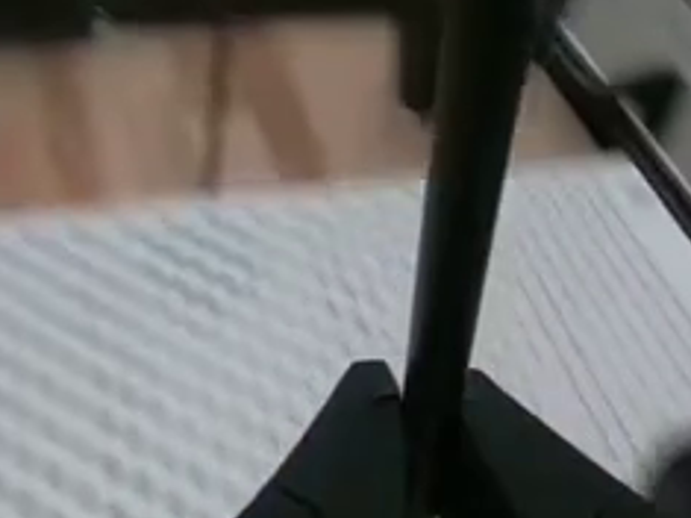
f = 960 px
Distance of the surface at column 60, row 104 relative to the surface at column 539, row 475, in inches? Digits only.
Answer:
22.5
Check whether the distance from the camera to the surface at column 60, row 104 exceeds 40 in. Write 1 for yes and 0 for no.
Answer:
0
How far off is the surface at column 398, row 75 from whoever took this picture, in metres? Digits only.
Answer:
0.653
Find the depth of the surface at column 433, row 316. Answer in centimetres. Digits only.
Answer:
8.5
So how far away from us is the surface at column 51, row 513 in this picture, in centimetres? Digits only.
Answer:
26.2
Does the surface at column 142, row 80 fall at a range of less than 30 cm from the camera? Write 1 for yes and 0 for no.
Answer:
0
